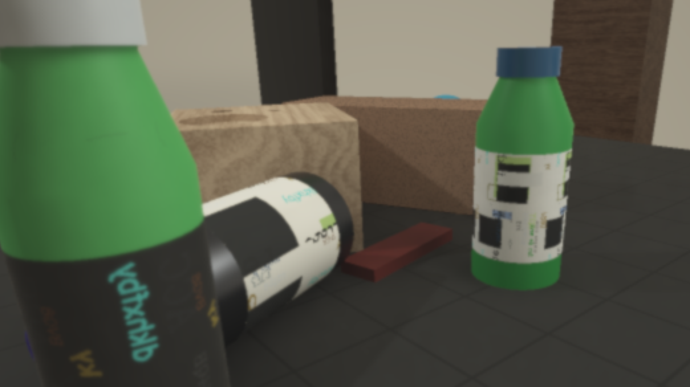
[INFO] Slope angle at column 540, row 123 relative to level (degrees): 67°
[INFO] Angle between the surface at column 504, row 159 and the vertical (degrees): 1°
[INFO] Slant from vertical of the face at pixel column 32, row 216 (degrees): 0°
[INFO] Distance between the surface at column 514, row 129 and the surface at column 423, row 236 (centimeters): 10.2 centimetres
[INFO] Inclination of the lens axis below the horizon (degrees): 15°
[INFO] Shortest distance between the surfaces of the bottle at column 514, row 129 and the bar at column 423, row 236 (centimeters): 3.1 centimetres
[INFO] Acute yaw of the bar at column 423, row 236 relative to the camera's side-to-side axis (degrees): 48°
